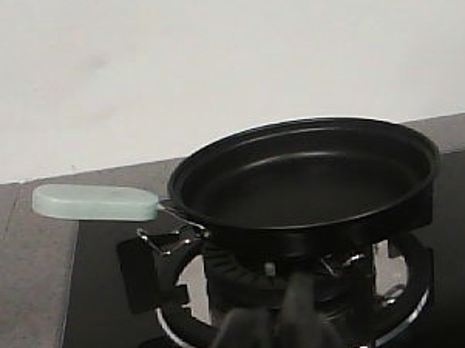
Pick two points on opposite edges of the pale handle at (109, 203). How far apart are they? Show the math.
Actual size ≈ 6.2 cm
Edge pixels: (31, 199), (156, 206)
Apparent size = √((156 − 31)² + (206 − 199)²) = 125 px
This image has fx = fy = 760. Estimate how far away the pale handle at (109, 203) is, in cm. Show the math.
Distance from the camera = focal length × actual size ÷ apparent size = 760 × 6.2 ÷ 125 = 37.7 cm
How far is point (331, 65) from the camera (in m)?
0.728
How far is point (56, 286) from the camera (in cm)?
53.7
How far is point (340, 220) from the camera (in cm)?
39.2
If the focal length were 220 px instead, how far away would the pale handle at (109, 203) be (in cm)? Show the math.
Distance from the camera = focal length × actual size ÷ apparent size = 220 × 6.2 ÷ 125 = 10.9 cm
